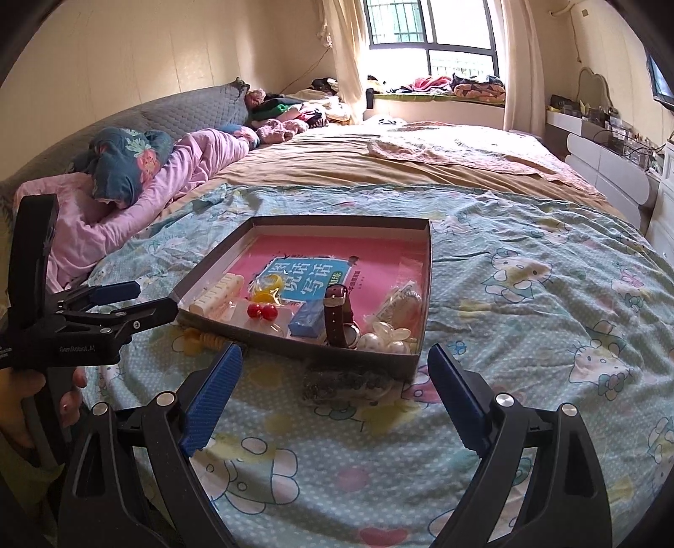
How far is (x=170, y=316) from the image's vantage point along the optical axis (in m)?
0.16

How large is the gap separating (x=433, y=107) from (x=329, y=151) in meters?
2.00

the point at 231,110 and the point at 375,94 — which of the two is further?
the point at 375,94

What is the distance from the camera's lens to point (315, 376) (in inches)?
7.86

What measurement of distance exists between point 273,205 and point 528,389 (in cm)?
56.8

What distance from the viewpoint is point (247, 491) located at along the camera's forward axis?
131 millimetres

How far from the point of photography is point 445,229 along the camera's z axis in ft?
1.22

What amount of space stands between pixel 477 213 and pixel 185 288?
0.49 metres

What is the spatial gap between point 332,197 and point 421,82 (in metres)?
2.74

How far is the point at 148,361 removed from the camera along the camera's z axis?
24.3cm

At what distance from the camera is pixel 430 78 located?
2169 mm

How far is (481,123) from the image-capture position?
1.98 m

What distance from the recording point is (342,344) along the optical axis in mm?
203

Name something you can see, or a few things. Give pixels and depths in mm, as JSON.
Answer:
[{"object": "tray", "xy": [341, 218], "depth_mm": 383}]

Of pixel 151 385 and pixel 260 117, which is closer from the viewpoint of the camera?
pixel 151 385

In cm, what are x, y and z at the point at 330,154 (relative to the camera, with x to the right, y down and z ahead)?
(-1.6, -47.0, 91.5)

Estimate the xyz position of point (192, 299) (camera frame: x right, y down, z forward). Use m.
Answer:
(-0.197, 0.030, 0.320)

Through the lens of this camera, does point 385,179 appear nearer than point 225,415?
No
